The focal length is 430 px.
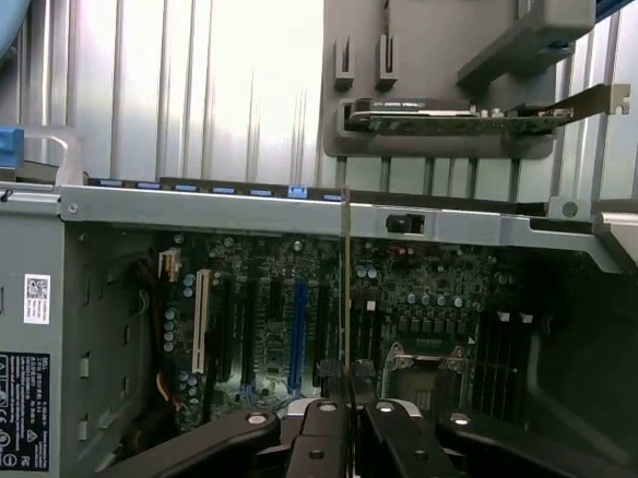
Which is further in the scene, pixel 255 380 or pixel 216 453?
pixel 255 380

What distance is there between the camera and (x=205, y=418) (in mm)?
370

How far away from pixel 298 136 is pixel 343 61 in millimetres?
73

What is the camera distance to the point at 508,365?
0.38 m

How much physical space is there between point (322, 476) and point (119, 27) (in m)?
0.41

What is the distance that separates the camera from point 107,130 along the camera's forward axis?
0.37 m

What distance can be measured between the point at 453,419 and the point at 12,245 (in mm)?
222

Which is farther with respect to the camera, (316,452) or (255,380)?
(255,380)

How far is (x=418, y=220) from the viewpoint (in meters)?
0.22

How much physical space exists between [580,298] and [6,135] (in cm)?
38.1

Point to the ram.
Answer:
(345, 293)

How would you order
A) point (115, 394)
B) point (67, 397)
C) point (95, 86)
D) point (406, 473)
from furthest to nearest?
point (95, 86) → point (115, 394) → point (67, 397) → point (406, 473)

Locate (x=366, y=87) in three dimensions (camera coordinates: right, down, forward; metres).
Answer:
(0.041, -0.130, 0.370)

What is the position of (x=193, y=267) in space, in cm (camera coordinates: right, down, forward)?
(-10.6, 2.5, 36.4)

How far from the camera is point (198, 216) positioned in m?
0.21

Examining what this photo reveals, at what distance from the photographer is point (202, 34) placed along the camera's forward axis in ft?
1.22

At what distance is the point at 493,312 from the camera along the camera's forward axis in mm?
375

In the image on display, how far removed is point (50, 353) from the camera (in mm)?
220
